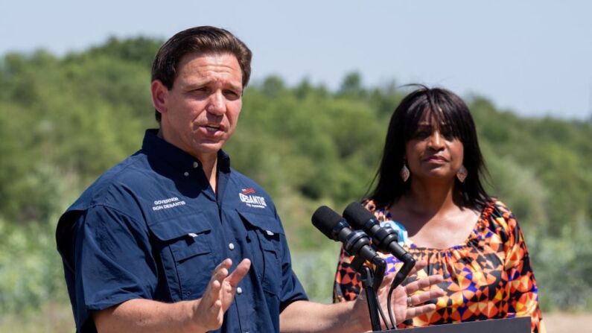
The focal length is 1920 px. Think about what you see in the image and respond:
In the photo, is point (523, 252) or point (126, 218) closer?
point (126, 218)

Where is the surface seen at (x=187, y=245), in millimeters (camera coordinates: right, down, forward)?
(-359, 261, 6336)

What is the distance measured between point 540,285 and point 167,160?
21.5 meters

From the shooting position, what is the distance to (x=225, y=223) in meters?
6.65

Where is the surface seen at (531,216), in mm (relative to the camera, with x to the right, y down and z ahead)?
(9775, 2073, 79687)

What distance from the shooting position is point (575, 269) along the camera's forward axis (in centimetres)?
2794

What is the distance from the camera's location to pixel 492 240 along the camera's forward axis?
920cm

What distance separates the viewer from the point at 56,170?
232 feet

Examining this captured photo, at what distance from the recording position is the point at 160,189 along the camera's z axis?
646 centimetres

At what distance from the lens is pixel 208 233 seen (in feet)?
21.3

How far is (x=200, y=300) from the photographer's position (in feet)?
18.3

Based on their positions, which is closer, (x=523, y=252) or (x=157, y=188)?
(x=157, y=188)

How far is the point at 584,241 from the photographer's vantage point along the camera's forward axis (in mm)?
29922

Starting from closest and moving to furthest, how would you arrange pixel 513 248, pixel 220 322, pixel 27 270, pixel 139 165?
pixel 220 322
pixel 139 165
pixel 513 248
pixel 27 270

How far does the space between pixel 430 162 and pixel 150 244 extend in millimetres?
3397

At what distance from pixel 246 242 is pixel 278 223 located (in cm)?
55

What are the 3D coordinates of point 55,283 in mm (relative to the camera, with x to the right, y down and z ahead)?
(-3250, 1580, 25922)

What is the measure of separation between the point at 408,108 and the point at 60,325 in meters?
14.3

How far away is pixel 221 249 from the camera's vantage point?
6.53 m

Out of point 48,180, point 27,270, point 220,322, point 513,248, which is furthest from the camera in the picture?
point 48,180

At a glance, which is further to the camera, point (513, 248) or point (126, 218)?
point (513, 248)

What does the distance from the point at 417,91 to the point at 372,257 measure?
3.77 metres

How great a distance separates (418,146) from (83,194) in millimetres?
3359
